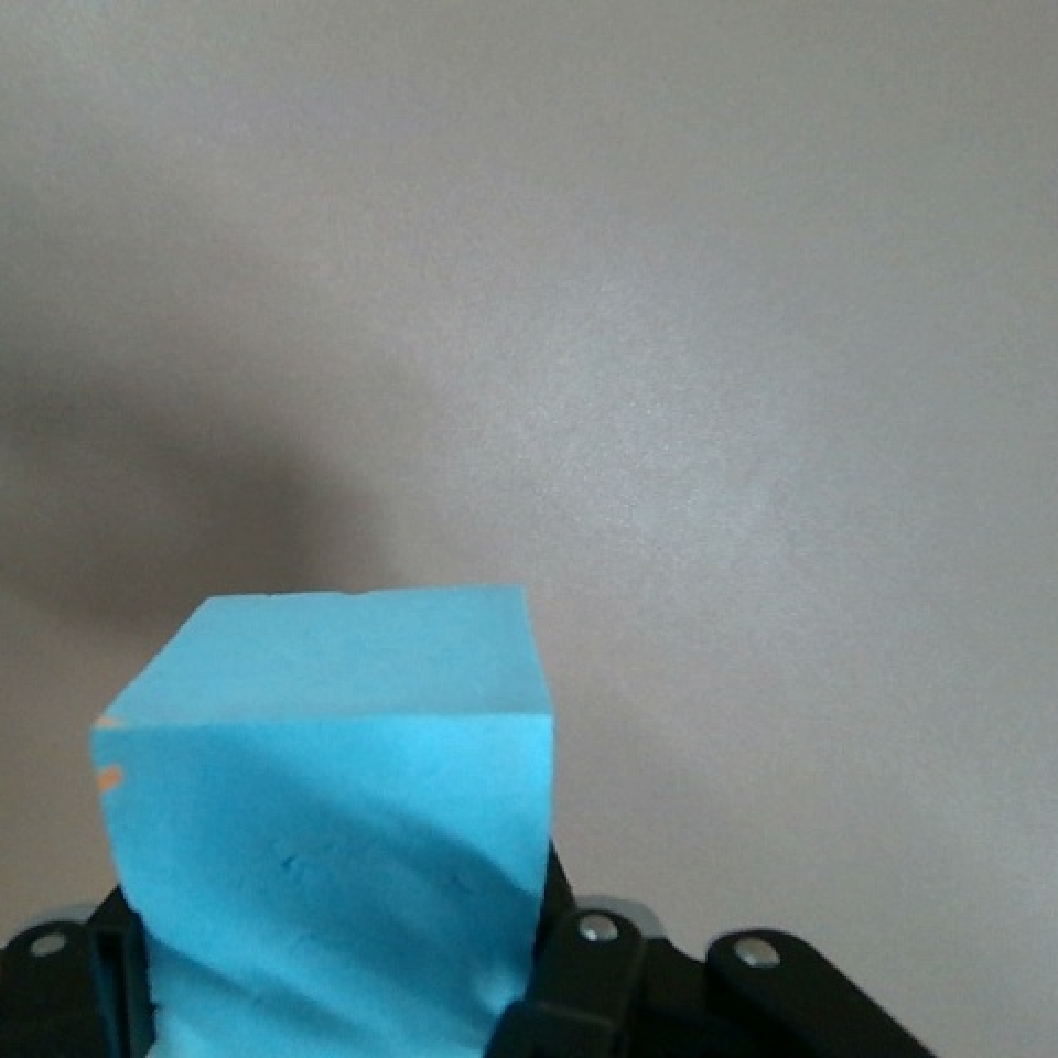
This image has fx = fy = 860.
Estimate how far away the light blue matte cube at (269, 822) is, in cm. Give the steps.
True span ≈ 5.9 cm
Endpoints: (106, 822), (547, 822)
Span in pixels = 547 - 106 = 441 px
Depth = focal length × true span / span in pixels = 860 × 5.9 / 441 = 11.5 cm
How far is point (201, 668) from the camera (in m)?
0.129
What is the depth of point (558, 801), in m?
0.283
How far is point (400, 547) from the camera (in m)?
0.266
